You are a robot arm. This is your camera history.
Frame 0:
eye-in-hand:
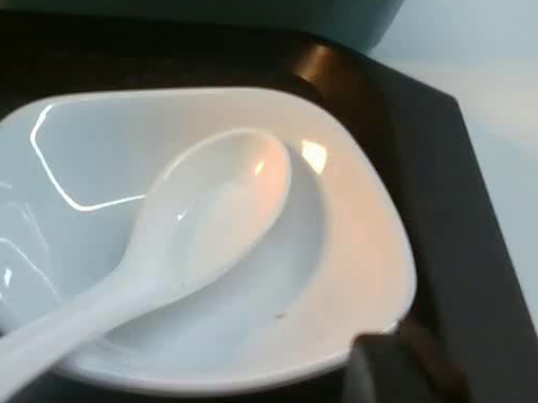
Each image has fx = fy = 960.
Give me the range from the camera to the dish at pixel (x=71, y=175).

12.0 inches

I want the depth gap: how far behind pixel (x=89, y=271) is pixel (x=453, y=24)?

6.4 inches

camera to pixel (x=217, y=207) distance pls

11.8 inches

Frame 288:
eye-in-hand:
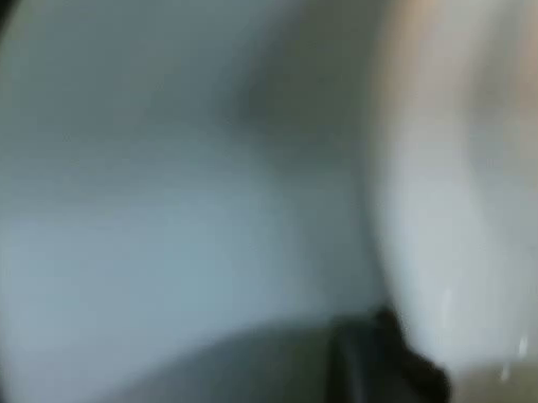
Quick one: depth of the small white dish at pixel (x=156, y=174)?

4.8 inches

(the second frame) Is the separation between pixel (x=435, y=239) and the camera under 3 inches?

no

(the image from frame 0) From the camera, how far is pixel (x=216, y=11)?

16.1 inches

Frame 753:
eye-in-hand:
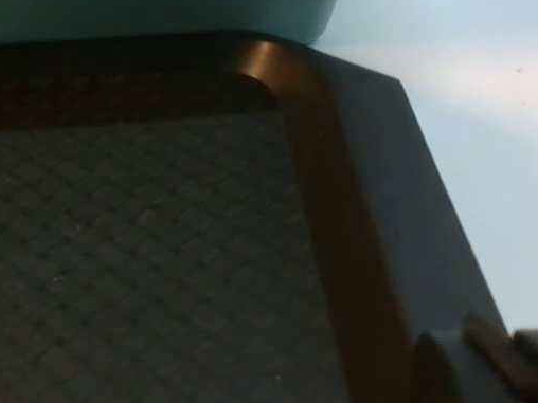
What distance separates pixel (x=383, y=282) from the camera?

11.5 inches

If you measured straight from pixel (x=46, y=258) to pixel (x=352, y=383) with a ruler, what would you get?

4.2 inches

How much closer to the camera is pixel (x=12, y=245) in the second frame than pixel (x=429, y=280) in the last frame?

6.6 inches

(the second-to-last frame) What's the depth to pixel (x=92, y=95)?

4.6 inches

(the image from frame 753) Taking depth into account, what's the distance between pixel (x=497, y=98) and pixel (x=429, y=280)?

5.2 inches

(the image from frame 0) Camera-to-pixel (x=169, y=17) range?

16.1 inches

